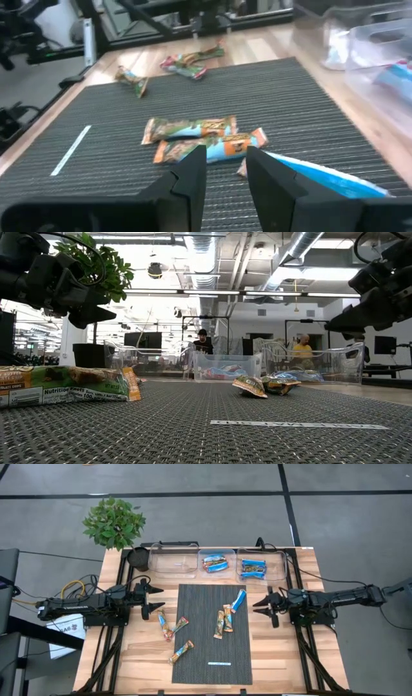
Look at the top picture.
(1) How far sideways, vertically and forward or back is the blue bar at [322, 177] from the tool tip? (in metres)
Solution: right: 0.095 meters, then down: 0.063 meters, then forward: 0.064 meters
